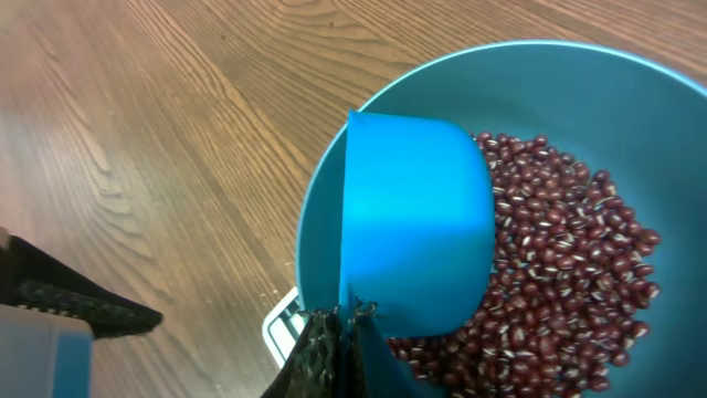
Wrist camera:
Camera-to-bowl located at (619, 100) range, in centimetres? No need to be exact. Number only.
14

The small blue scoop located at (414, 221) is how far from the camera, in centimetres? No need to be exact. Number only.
10

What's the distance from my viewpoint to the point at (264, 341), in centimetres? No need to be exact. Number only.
26

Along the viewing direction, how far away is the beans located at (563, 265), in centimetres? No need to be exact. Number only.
16

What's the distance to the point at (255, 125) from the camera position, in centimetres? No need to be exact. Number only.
33

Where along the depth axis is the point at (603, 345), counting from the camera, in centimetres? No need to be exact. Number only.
15

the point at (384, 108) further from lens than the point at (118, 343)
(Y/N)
N.

